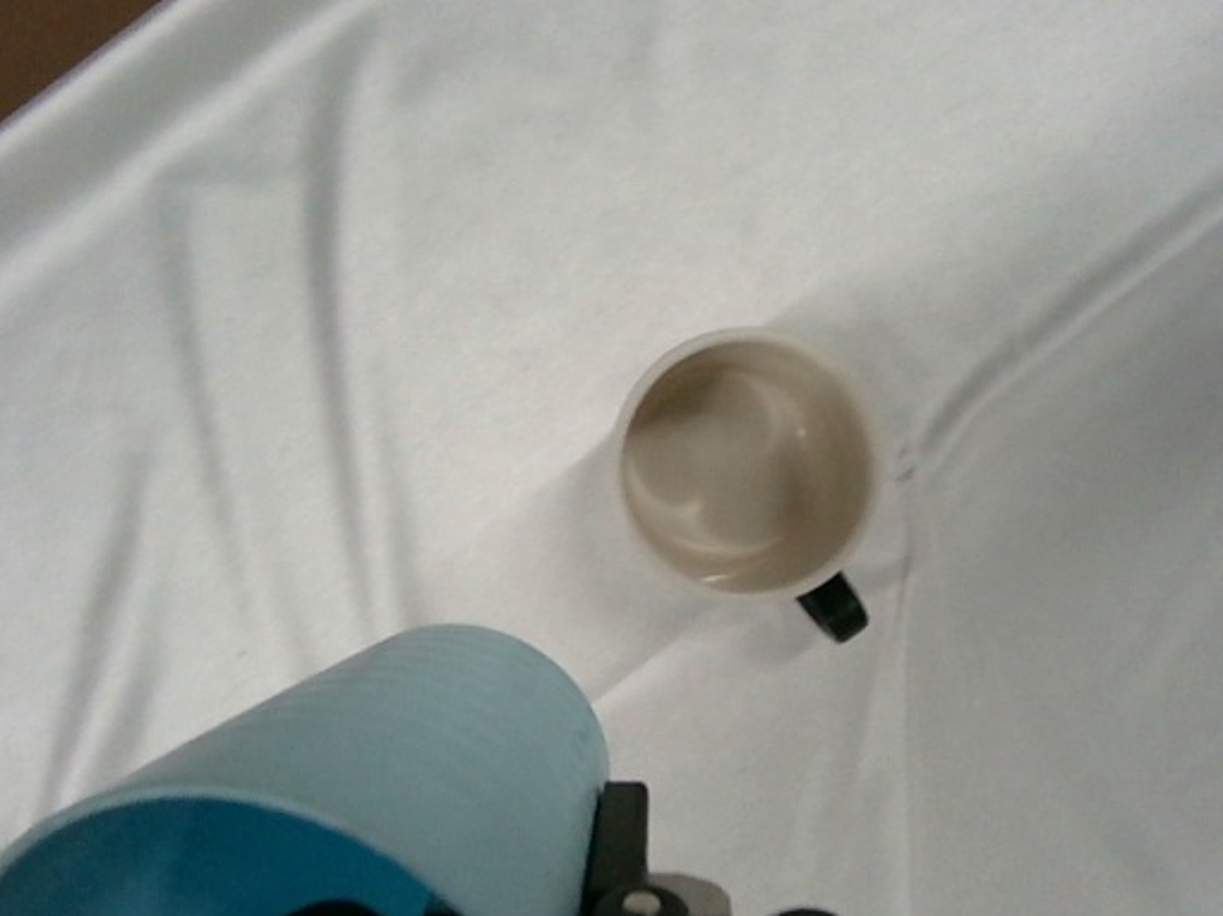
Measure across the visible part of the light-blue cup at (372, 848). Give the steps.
True size ≈ 7.5 cm
Edges: (10, 848), (586, 848)
Size in pixels = 586 - 10 = 576 px
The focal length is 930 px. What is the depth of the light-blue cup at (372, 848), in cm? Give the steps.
Distance from the camera = focal length × true size / size in pixels = 930 × 7.5 / 576 = 12.1 cm
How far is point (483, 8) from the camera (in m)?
0.389
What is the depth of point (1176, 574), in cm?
41.2
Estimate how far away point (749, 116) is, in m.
0.395
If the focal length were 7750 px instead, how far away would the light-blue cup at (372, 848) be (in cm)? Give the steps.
Distance from the camera = focal length × true size / size in pixels = 7750 × 7.5 / 576 = 100.9 cm
